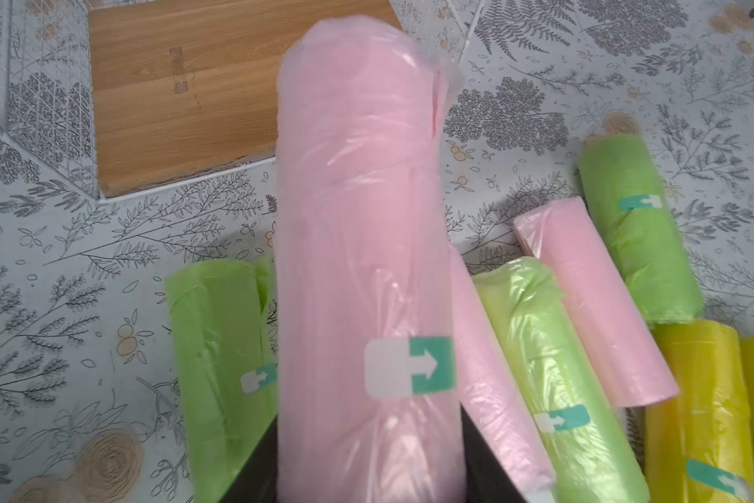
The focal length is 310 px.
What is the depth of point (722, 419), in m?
0.186
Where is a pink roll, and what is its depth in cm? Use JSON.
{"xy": [558, 235], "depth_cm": 23.0}
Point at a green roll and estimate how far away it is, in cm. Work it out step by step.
Pixel: (580, 428)
Edge pixels: (526, 403), (596, 376)
Span in the image = sqrt((596 - 526)**2 + (403 - 376)**2) = 75 px
Physical span ~ 4.4 cm
Distance = focal length * physical span / span in the image = 310 * 4.4 / 75 = 18.2 cm
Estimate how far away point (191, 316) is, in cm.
18.2
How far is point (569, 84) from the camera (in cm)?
33.2
